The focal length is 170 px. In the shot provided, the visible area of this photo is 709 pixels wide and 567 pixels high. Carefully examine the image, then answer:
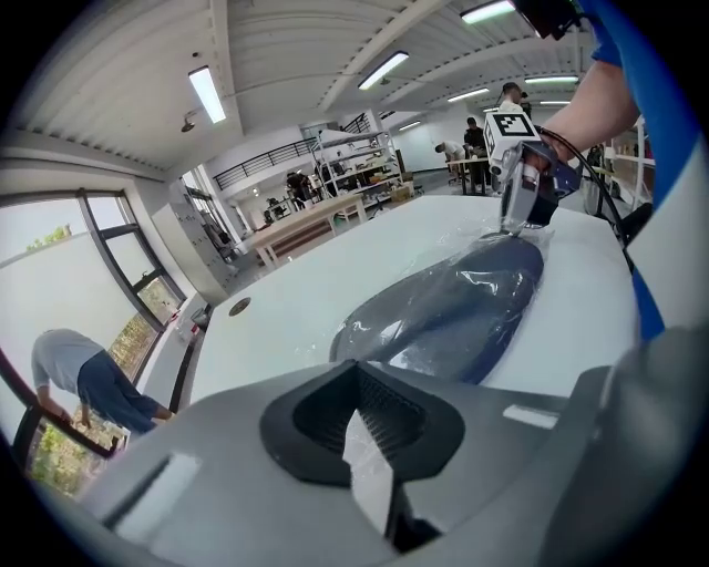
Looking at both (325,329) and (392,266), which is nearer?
(325,329)

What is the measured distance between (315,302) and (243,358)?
0.133m

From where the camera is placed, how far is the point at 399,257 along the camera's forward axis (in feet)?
0.929

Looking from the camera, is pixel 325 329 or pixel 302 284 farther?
pixel 302 284

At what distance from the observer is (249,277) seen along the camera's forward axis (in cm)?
301.7

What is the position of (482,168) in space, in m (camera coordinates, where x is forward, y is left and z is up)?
(2.514, -2.668, 2.296)

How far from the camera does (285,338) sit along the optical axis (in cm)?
20.7

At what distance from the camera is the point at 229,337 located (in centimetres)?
24.3

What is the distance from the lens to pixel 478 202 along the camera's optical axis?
393 mm

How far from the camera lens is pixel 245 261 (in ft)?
13.000

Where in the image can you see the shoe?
(465, 305)

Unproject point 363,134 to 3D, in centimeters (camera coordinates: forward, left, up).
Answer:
(332.8, -29.3, 360.7)

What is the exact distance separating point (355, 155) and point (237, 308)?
174.94 inches

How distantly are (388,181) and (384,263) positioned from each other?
450.8cm

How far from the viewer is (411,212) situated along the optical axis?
18.42 inches

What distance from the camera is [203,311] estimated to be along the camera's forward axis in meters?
1.887

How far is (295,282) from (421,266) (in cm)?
23.6

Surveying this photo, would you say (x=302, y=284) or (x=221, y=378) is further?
(x=302, y=284)
